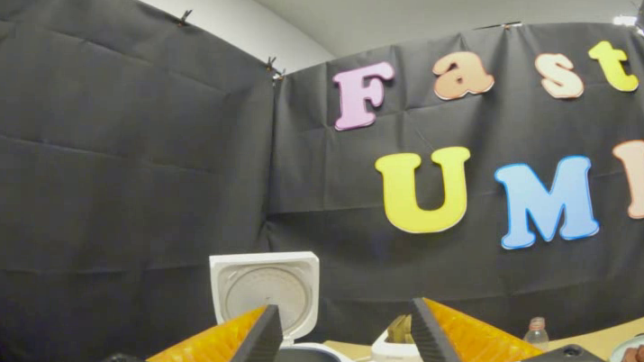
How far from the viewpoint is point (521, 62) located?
2.811ft

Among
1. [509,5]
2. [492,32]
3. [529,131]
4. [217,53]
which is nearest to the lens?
[529,131]

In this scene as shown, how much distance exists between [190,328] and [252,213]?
0.62m

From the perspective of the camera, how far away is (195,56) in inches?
43.03

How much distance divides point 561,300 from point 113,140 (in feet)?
5.14

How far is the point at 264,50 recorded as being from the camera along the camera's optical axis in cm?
234.7

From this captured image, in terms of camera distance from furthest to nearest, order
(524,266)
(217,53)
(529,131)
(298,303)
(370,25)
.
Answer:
(370,25), (217,53), (529,131), (524,266), (298,303)

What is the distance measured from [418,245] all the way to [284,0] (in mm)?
2797

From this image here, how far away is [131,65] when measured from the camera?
0.81 m

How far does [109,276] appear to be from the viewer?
67.8cm

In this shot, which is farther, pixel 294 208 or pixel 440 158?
pixel 294 208

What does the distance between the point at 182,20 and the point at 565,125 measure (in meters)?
1.63

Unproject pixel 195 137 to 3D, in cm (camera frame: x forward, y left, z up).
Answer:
(107.4, 51.5, 19.8)

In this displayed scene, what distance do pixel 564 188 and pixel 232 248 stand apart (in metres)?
1.28

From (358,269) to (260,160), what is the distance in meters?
0.73

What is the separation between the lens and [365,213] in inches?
42.05

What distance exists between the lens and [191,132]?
1.06 metres

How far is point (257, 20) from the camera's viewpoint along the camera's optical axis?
7.598 feet

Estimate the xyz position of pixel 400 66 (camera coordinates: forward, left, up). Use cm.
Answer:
(117.2, -34.7, 59.1)

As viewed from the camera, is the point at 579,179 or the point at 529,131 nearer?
the point at 579,179

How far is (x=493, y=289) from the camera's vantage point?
2.539 ft

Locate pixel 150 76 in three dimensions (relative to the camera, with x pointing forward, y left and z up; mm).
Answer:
(896, 663, 451)

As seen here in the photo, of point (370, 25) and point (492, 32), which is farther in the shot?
point (370, 25)
